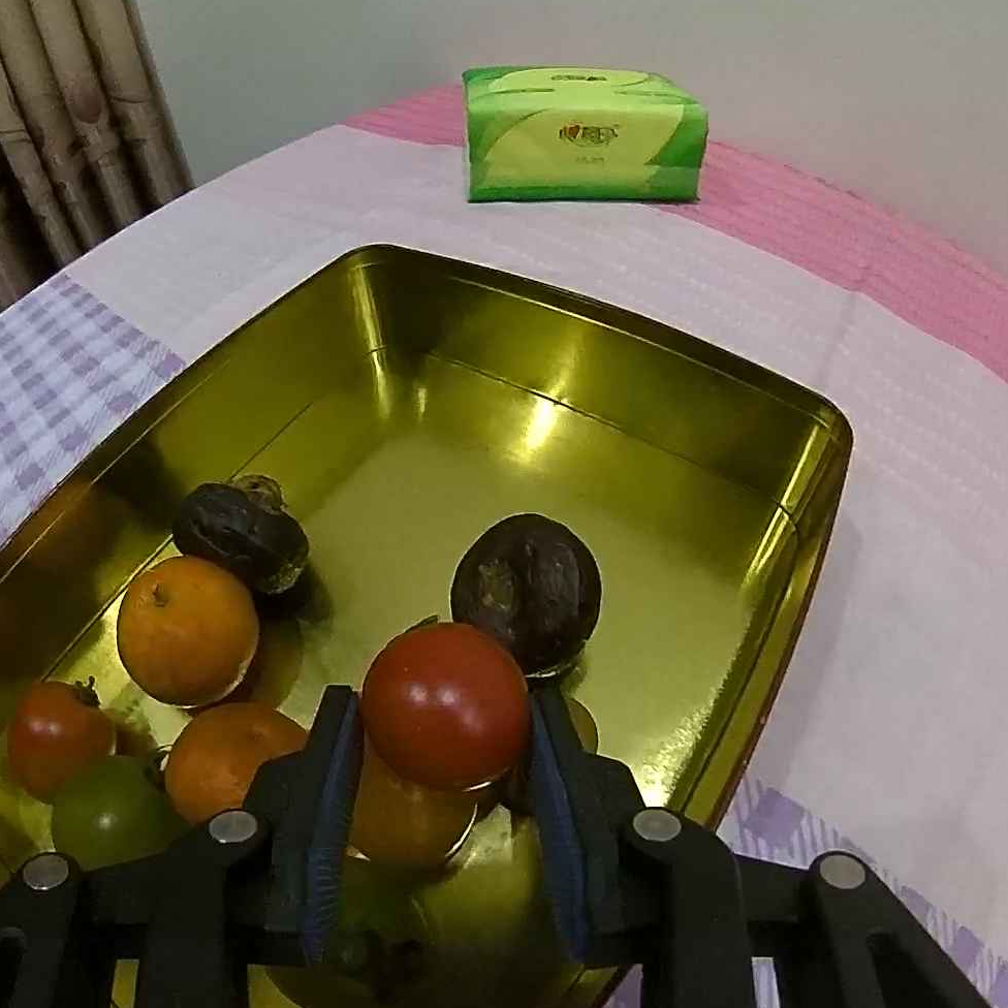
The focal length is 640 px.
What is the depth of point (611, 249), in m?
0.28
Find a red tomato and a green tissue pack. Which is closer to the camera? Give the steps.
Red tomato: at (442, 699), depth ≈ 10.2 cm
Green tissue pack: at (545, 131), depth ≈ 28.2 cm
Comparison: 10.2 < 28.2
Answer: red tomato
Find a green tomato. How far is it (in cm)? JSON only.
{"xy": [109, 816], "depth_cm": 12.0}
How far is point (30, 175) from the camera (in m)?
0.73
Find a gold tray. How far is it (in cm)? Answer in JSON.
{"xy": [419, 401], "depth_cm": 22.6}
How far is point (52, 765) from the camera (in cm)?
13.4
